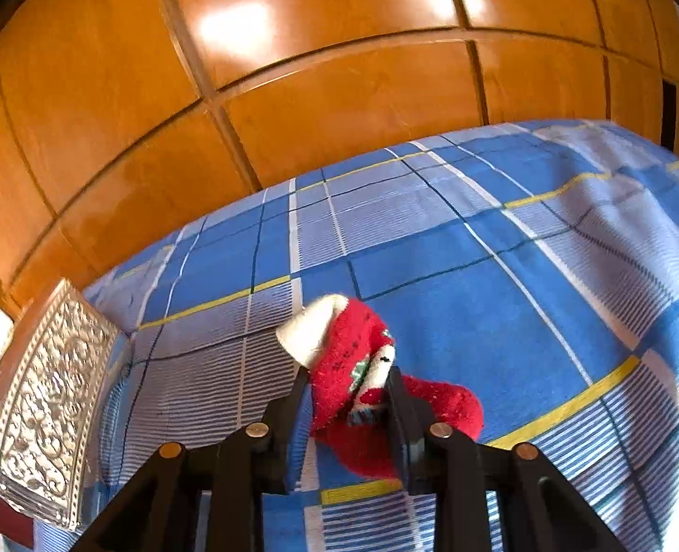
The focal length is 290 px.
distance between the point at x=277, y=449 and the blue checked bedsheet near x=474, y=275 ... 149 mm
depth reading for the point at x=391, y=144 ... 406 mm
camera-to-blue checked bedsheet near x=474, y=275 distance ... 167 mm
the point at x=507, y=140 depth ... 310 mm
